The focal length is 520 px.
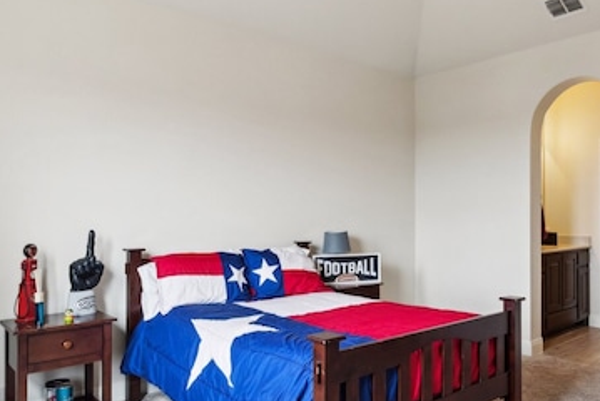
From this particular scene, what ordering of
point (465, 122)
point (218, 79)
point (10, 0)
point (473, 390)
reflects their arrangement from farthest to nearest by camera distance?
point (465, 122)
point (218, 79)
point (10, 0)
point (473, 390)

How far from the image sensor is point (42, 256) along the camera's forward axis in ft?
10.8

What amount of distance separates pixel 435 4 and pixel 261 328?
9.74 ft

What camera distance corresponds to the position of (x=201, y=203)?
3882 mm

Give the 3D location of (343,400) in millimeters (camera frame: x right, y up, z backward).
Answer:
(173, -778, -1996)

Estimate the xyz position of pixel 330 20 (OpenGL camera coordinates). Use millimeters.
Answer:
(257, 1409, -4207)

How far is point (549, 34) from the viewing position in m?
3.94

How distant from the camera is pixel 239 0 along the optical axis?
3.86 metres

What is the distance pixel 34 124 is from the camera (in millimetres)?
3306

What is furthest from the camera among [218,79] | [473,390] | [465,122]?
[465,122]

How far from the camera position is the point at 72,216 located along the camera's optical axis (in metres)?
3.39

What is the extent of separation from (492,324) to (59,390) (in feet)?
7.75

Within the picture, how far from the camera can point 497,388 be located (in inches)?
101

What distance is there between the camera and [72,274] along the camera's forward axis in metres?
3.17

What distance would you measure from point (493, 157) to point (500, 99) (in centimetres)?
51

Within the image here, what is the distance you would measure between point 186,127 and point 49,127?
2.76 ft

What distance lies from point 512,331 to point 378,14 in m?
2.74

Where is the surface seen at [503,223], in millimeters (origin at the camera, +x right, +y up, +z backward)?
(1791, -196, -4384)

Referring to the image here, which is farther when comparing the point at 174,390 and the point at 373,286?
the point at 373,286

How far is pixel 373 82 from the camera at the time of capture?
496 cm

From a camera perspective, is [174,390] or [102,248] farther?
[102,248]

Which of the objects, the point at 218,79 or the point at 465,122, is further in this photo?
the point at 465,122

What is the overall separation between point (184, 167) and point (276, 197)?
2.57 feet
